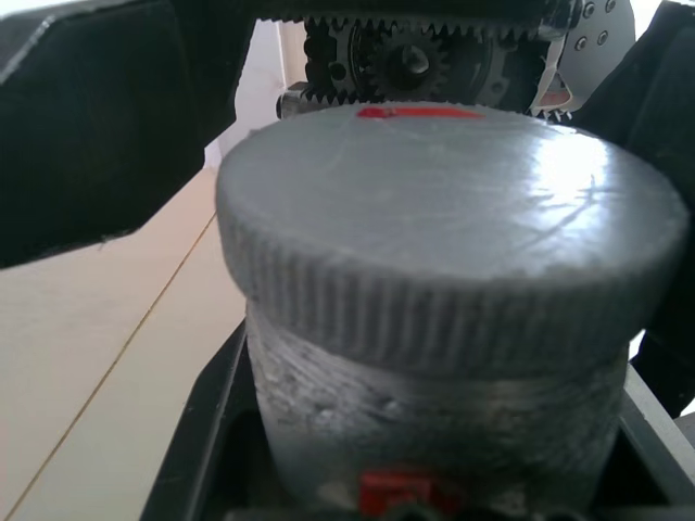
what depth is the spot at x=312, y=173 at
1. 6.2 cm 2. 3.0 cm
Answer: 1. 6.2 cm
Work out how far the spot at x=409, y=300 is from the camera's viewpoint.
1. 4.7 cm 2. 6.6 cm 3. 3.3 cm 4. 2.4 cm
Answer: 1. 4.7 cm
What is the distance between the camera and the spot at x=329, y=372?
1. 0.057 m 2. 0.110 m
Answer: 1. 0.057 m
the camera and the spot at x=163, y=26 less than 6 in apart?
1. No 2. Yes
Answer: 2. Yes
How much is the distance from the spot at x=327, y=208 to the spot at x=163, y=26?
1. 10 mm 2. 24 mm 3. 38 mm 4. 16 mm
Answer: 3. 38 mm
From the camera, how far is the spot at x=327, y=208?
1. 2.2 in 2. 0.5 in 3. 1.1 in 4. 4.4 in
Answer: 1. 2.2 in
